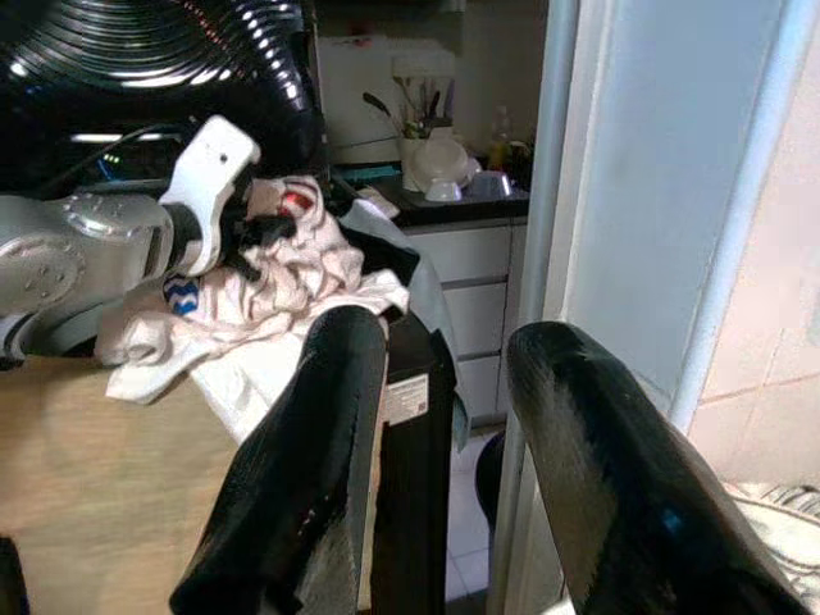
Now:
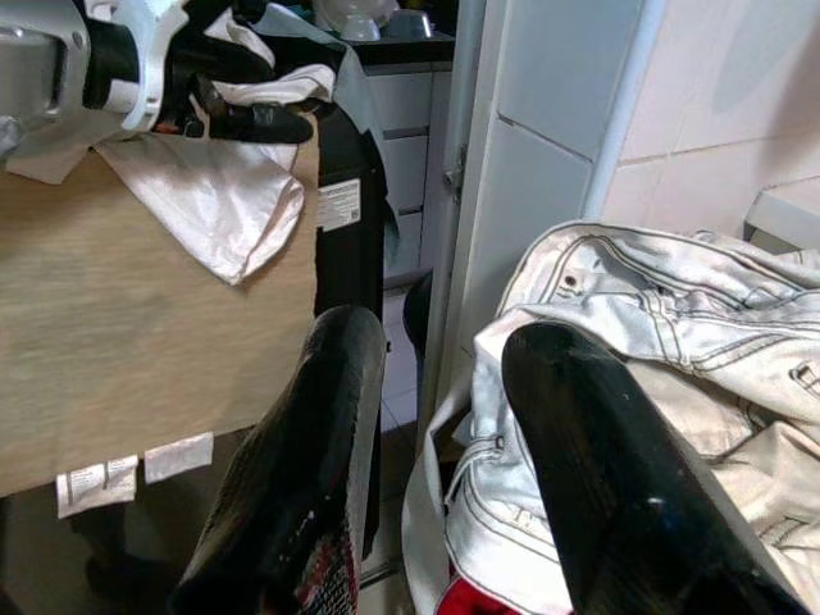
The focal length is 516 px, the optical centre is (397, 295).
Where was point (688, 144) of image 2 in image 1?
[782, 375]
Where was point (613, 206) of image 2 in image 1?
[696, 443]
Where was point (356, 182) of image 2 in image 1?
[424, 377]
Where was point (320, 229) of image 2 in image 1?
[387, 424]
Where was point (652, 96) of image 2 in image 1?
[734, 339]
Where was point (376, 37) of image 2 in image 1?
[457, 197]
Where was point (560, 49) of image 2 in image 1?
[630, 281]
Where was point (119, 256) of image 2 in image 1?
[192, 457]
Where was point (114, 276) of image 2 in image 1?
[186, 474]
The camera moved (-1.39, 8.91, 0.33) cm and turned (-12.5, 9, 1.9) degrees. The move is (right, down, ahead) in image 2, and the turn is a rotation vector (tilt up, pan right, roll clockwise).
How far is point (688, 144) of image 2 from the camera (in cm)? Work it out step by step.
Same point in image 1: (782, 375)
Lens distortion: too large to triangulate
Estimated depth ≈ 42.2 cm
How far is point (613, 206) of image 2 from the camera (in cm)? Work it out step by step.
Same point in image 1: (696, 443)
Lens distortion: small
Without the rotation = (696, 443) rotated by (12.5, -9, -1.9) degrees = (590, 313)
Disparity in y = 313 - 206 = 107 px
Pixels from centre = 313 - 295 = 18 px
Depth = (focal length * move down - pixels from centre * move ahead) / disparity = (516 * 8.91 - 18 * 0.33) / 107 = (4597.56 - 5.94) / 107 = 4591.62 / 107 = 42.9 cm
